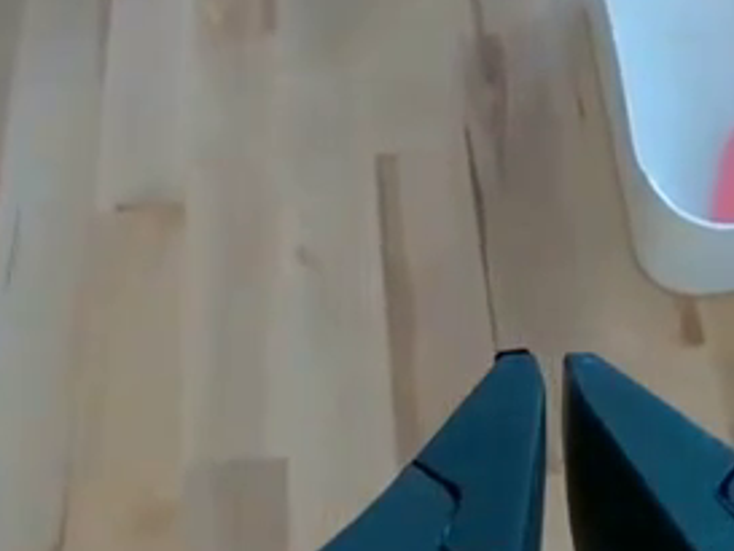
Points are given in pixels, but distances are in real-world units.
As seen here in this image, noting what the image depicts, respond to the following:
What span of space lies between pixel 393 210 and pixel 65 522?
18.3 centimetres

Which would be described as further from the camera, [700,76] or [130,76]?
[130,76]

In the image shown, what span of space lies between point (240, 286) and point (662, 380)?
0.184 metres

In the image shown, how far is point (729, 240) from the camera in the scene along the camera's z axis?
0.302m

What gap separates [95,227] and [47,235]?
0.072ft

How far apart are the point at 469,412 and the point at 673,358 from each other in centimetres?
28.8

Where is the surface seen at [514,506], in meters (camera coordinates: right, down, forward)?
(0.012, 0.018, 0.067)

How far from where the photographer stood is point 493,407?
8.7 centimetres

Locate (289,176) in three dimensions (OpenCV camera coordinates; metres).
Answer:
(-0.035, -0.046, 0.412)

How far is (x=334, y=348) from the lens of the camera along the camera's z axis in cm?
37.4

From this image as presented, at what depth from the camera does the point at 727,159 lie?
0.362m

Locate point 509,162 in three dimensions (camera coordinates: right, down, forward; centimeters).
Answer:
(6.6, -5.2, 39.8)

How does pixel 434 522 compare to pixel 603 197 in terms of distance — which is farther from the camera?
pixel 603 197

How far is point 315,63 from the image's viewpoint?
1.433 feet

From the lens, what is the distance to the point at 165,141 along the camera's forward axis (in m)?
0.429

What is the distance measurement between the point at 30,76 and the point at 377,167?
185 mm

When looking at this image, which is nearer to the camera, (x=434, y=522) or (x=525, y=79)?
(x=434, y=522)

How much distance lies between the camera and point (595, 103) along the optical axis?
15.92 inches

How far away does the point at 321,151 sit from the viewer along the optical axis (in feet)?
1.359

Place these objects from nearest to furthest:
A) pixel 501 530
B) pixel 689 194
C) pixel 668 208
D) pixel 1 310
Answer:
pixel 501 530, pixel 668 208, pixel 689 194, pixel 1 310

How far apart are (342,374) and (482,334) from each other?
2.37 inches

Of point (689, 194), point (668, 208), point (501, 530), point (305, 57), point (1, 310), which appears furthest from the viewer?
point (305, 57)

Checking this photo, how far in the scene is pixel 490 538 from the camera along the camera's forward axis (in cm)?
6.2
